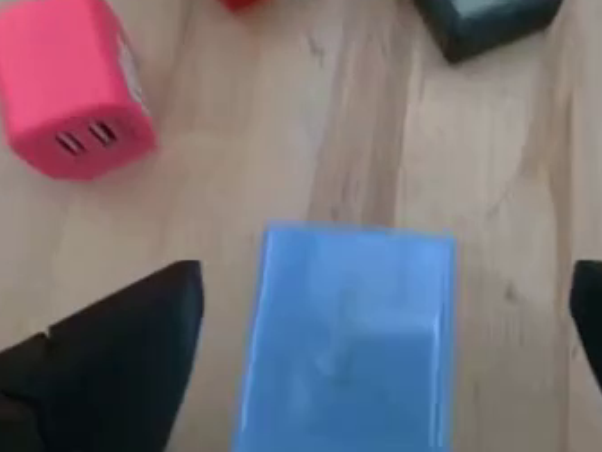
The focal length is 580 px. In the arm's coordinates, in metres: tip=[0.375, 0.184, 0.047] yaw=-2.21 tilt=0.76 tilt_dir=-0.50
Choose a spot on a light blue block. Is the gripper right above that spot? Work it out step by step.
Light blue block: pixel (346, 390)
Going straight down, the gripper lands at: (390, 298)
Error right in the picture ≈ -0.009 m
Error up in the picture ≈ -0.018 m
Picture right, in the arm's axes = (cos(yaw), sin(yaw)) = (cos(-2.21), sin(-2.21)) = (-0.597, -0.803)
Picture up, in the arm's axes = (-sin(yaw), cos(yaw)) = (0.803, -0.597)
Move = error right × picture right + error up × picture up = -0.009 × (-0.597, -0.803) + (-0.018) × (0.803, -0.597) = (-0.009, 0.018) m
New position = tip + move = (0.375, 0.184) + (-0.009, 0.018) = (0.366, 0.202) m
Length of the move = √((-0.009)² + 0.018²) = 0.02012 m
Lined up (within 0.02 m)? 0.02012 ≥ 0.02, so no
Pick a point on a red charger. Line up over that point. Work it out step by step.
Red charger: pixel (60, 52)
Going straight down, the gripper lands at: (390, 298)
Error right in the picture ≈ -0.079 m
Error up in the picture ≈ 0.061 m
Picture right, in the arm's axes = (cos(yaw), sin(yaw)) = (cos(-2.21), sin(-2.21)) = (-0.597, -0.803)
Picture up, in the arm's axes = (-sin(yaw), cos(yaw)) = (0.803, -0.597)
Move = error right × picture right + error up × picture up = -0.079 × (-0.597, -0.803) + 0.061 × (0.803, -0.597) = (0.096, 0.027) m
New position = tip + move = (0.375, 0.184) + (0.096, 0.027) = (0.471, 0.211) m
Length of the move = √(0.096² + 0.027²) = 0.100 m
Lined up before moving (within 0.02 m)? 0.100 ≥ 0.02, so no
